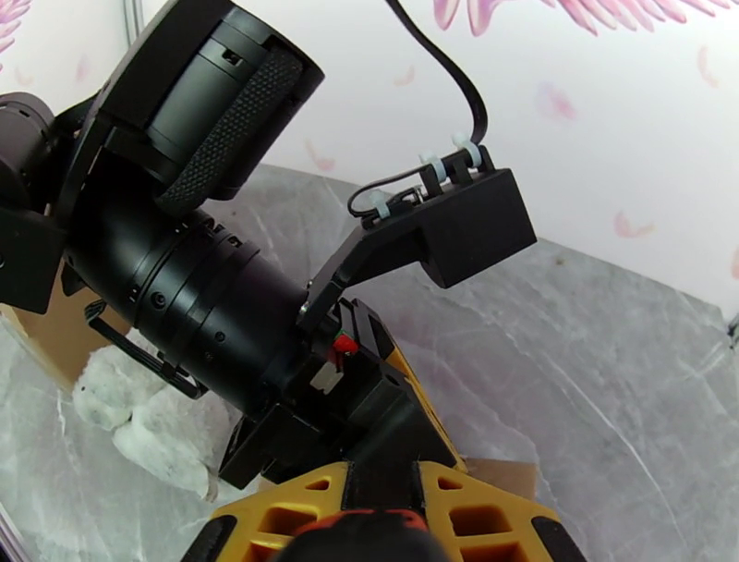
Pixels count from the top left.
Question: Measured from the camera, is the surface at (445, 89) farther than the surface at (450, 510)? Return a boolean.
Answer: true

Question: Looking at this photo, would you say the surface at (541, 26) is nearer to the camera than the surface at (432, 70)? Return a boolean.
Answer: true

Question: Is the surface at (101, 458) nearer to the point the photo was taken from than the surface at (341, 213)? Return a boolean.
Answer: true

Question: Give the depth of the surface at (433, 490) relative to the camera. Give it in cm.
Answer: around 7.3 centimeters

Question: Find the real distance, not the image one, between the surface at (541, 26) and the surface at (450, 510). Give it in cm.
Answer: around 47.6 centimeters

